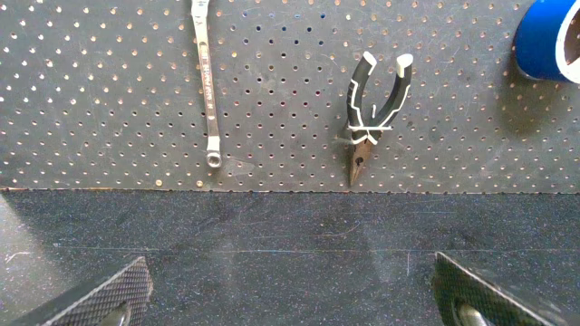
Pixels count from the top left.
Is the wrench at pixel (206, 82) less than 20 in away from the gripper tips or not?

yes

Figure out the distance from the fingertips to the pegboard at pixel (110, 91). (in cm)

31.6 cm

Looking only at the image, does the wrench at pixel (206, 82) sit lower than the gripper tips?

no

